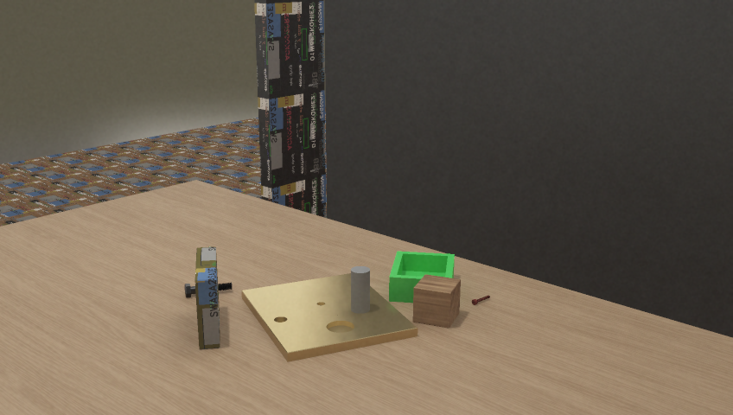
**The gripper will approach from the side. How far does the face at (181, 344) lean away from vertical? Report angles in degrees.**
90

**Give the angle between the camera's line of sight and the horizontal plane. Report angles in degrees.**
17

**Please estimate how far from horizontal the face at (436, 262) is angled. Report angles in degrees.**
90

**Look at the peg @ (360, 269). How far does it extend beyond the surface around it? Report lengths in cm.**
4.1

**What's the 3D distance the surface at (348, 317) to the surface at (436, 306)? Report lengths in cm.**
8.1

